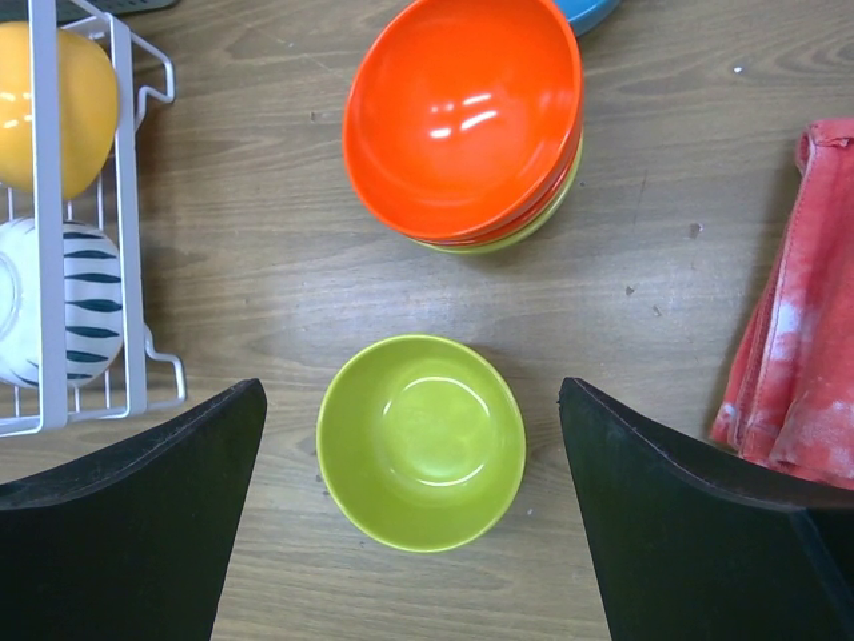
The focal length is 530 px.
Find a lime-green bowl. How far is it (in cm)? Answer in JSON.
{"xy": [422, 430], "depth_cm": 31.5}
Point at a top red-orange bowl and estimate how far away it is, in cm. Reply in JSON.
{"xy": [463, 112], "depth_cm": 24.4}
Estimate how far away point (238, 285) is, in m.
0.364
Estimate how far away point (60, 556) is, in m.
0.069
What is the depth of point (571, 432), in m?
0.138
